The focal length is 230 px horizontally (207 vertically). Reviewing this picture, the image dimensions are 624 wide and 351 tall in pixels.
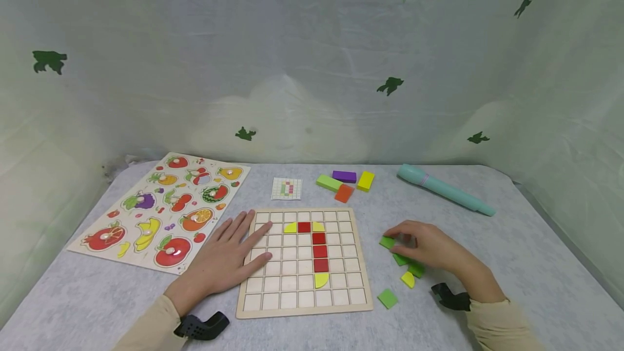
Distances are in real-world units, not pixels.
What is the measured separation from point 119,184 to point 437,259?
68.1 centimetres

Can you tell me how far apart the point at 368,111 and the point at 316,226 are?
306 millimetres

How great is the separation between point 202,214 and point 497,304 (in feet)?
1.733

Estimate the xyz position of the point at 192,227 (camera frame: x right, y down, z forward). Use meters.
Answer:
(-0.256, 0.114, 0.465)

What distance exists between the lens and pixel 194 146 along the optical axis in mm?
588

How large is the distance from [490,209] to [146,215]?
75.8cm

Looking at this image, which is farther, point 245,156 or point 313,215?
point 245,156

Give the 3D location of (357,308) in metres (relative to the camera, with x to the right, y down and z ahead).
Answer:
(0.060, 0.244, 0.386)

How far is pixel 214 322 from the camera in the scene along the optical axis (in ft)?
1.113

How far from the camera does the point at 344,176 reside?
59.5 cm

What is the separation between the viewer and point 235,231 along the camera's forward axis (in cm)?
46.0

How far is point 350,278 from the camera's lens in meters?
0.420

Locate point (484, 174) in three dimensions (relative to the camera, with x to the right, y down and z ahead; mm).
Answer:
(457, -2, 654)

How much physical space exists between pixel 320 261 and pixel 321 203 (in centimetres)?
14.5

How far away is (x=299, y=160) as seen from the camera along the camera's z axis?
647mm

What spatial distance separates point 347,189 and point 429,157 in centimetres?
28.9

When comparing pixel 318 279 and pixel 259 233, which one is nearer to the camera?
pixel 318 279

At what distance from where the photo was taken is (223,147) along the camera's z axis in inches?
23.45

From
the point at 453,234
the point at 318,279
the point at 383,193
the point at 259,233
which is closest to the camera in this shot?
the point at 318,279

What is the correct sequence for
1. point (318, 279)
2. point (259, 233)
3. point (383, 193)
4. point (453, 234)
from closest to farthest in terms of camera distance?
point (318, 279)
point (259, 233)
point (453, 234)
point (383, 193)

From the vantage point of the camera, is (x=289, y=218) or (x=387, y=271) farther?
(x=289, y=218)

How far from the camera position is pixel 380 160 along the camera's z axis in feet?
2.194

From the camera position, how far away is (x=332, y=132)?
0.581 meters
